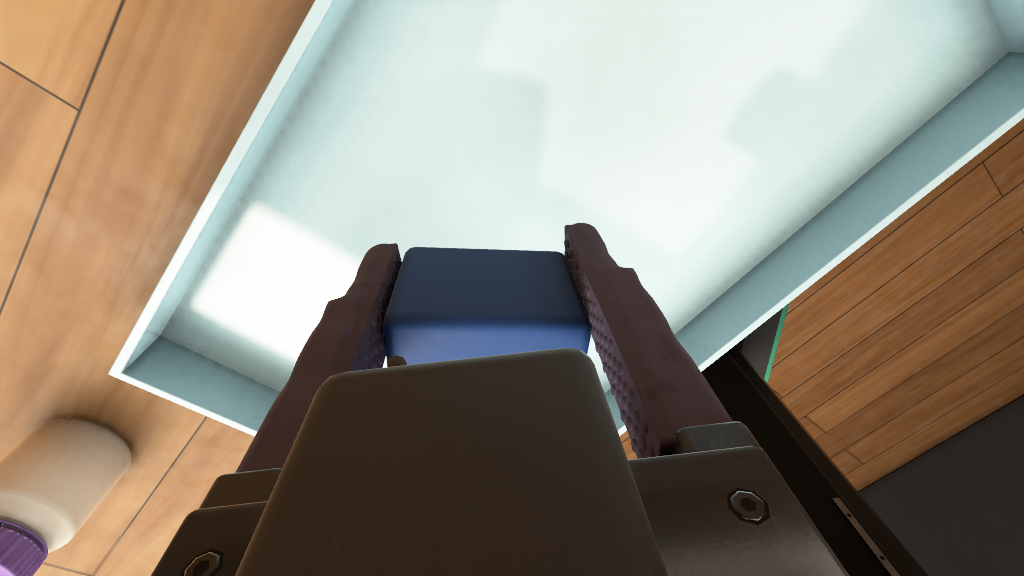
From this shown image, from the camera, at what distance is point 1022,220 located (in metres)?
1.20

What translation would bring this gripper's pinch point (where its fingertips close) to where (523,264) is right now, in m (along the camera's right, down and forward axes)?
(0.015, 0.005, -0.013)

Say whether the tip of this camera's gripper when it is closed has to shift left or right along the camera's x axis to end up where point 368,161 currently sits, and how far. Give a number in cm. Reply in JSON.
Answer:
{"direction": "left", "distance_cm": 7.2}

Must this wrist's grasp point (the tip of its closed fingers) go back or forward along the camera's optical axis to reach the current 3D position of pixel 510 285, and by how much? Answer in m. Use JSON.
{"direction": "back", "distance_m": 0.026}

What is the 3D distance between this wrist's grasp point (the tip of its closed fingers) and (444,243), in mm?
125

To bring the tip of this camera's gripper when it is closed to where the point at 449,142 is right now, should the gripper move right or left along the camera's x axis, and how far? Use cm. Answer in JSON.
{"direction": "left", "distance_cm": 2.5}

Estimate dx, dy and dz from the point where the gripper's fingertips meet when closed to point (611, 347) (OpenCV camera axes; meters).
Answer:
(0.034, 0.027, -0.062)

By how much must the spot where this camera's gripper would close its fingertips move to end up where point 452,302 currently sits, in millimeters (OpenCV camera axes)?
(-7, 17, -37)

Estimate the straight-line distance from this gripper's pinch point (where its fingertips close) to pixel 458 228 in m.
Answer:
0.12

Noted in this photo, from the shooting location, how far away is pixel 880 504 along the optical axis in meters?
1.67

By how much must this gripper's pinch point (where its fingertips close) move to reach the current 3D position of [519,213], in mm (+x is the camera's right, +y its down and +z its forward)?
(15, -34, 113)

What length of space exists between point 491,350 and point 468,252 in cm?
4.5

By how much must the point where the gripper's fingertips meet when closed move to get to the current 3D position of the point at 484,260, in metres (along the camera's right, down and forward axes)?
(0.001, 0.003, -0.012)

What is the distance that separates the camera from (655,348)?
98 millimetres

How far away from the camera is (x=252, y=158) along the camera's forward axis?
9.06 inches

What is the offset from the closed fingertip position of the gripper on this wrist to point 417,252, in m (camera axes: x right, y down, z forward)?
(-0.023, 0.000, -0.010)

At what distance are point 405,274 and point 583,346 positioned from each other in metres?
0.06

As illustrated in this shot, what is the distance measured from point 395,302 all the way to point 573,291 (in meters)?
0.05

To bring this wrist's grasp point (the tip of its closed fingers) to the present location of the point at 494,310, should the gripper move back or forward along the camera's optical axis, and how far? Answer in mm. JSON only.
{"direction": "back", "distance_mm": 40}

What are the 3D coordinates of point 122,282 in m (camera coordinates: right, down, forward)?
(-0.252, -0.004, 0.290)
